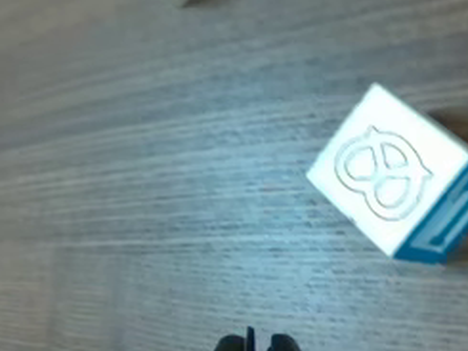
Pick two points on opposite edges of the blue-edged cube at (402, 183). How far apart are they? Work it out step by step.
Actual span ≈ 2.9 cm
Edges: (365, 233), (444, 128)
Span in the image = √((444 - 365)² + (233 - 128)²) = 131 px
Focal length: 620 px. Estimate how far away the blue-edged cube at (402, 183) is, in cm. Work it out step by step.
Depth = focal length × actual span / span in the image = 620 × 2.9 / 131 = 13.7 cm
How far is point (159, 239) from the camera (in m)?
0.219
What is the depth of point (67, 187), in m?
0.254
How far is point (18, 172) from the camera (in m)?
0.277
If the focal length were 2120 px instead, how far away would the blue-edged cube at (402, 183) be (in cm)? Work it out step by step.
Depth = focal length × actual span / span in the image = 2120 × 2.9 / 131 = 46.9 cm
